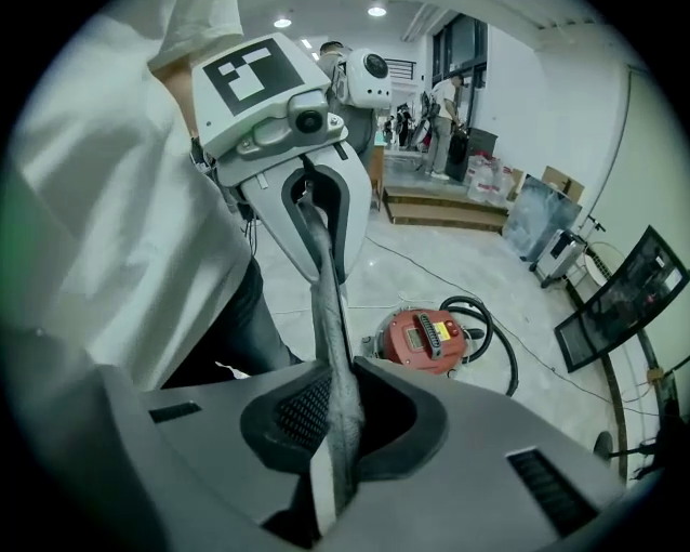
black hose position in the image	(487, 318)
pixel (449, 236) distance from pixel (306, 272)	1768 mm
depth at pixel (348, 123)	894 mm
